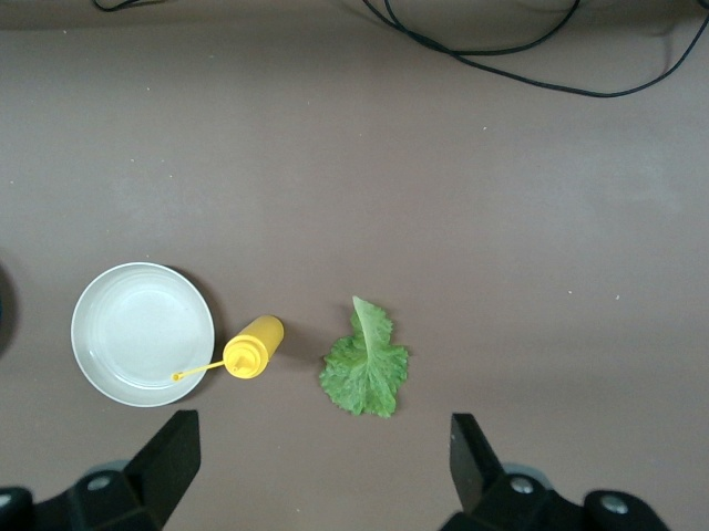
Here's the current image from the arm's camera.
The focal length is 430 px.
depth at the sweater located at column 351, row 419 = Sweater not found
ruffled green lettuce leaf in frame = Yes
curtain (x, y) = Not in this picture
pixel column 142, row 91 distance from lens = 58 cm
